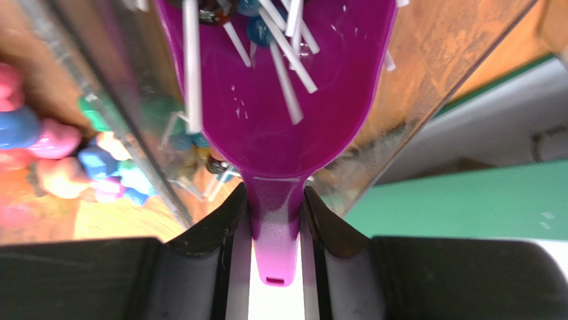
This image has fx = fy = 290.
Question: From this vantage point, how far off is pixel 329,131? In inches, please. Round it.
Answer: Around 4 inches.

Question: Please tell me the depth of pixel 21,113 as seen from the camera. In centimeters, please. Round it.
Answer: The camera is 12 centimeters from pixel 21,113.

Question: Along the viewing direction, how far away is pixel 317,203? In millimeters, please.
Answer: 112 millimeters or so.

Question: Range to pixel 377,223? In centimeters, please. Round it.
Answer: About 28 centimeters.

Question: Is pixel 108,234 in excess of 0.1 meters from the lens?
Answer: Yep.

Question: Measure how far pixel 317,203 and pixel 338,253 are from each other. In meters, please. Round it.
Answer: My estimate is 0.05 meters.

